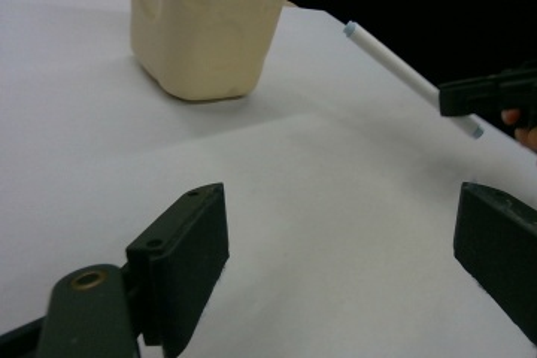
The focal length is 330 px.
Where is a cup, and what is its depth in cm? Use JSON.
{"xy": [202, 45], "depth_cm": 21.0}
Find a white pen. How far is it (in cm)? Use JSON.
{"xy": [406, 73], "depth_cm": 27.4}
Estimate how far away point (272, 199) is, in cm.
21.0
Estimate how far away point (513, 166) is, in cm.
42.4
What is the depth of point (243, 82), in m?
0.260
